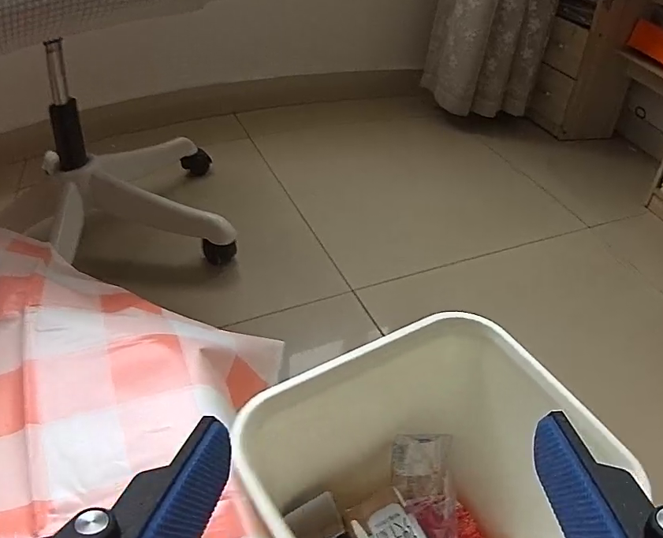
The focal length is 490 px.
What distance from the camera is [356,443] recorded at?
39.6 cm

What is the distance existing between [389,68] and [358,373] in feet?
4.136

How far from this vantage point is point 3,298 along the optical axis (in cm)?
35.4

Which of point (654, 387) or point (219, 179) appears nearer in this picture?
point (654, 387)

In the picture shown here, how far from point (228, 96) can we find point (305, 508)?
1.122 m

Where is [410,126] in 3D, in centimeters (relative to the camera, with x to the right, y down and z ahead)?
(20.9, -39.2, 127.9)

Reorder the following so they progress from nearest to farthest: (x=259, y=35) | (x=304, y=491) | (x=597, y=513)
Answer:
1. (x=597, y=513)
2. (x=304, y=491)
3. (x=259, y=35)

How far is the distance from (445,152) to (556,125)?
17.70 inches

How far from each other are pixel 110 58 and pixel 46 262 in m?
0.850

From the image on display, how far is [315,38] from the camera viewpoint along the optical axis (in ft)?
4.095

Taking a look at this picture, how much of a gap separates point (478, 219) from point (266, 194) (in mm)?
437

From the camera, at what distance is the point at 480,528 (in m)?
0.444

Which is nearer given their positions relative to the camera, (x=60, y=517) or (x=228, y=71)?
(x=60, y=517)

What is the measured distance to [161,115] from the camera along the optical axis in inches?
47.25

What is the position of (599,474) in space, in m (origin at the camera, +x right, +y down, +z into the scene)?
(0.051, 0.039, 0.077)

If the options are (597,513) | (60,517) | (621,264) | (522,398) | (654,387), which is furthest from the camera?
(621,264)

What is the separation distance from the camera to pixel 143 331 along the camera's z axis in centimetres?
35.2

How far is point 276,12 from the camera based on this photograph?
3.810 feet

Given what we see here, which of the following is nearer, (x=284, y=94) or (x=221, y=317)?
(x=221, y=317)

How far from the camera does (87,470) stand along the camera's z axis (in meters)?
0.256

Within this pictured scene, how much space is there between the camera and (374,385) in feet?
1.176

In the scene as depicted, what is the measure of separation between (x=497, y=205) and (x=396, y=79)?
616mm

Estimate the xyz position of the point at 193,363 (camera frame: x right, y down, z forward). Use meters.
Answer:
(-0.099, 0.066, 0.332)
